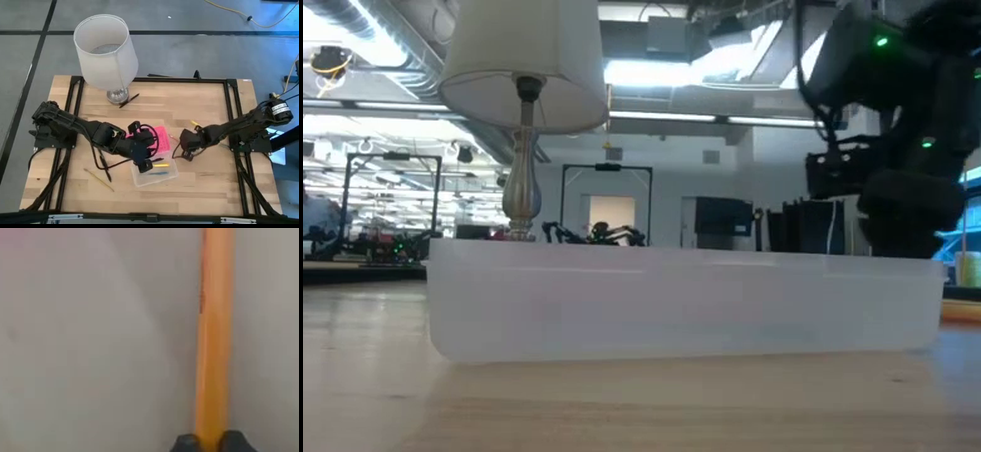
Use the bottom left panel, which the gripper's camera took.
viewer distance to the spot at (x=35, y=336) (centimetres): 9.1
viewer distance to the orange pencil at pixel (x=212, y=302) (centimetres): 8.9
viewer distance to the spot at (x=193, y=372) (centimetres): 8.9
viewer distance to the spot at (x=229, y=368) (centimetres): 8.9
